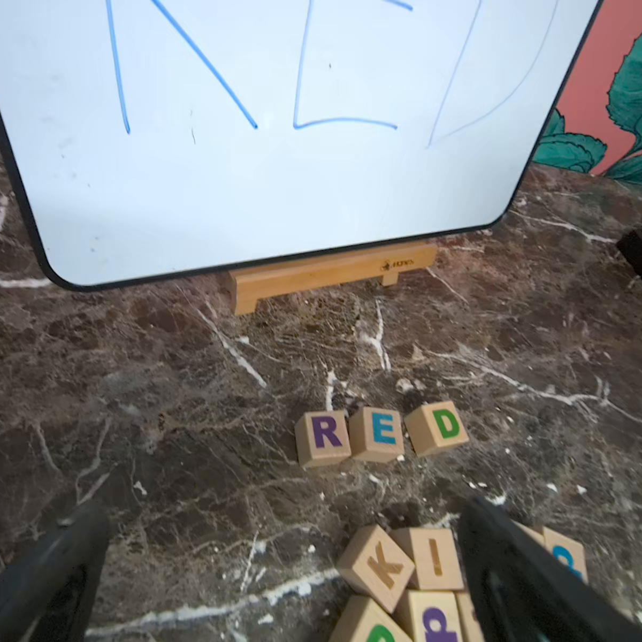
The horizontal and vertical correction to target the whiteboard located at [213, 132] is 3.8 centimetres to the left and 8.0 centimetres up.
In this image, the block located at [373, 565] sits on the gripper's right.
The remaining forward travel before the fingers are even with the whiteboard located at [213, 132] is 17.6 centimetres.
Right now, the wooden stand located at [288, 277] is 19.3 centimetres from the gripper tips.
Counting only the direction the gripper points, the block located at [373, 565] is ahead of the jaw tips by 6.3 centimetres.
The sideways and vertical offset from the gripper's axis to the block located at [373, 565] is 5.7 centimetres to the right and 13.2 centimetres down.
